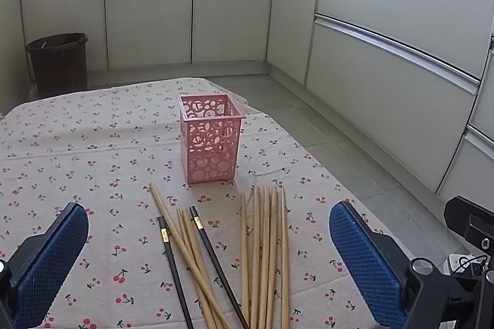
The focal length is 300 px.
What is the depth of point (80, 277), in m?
0.26
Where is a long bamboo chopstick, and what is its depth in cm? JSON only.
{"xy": [284, 213], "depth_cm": 35.5}
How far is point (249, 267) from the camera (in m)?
0.29
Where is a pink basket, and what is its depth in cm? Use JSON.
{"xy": [212, 120], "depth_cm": 36.4}
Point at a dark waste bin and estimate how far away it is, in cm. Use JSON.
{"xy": [59, 59], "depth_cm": 98.6}
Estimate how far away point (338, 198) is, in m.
0.38
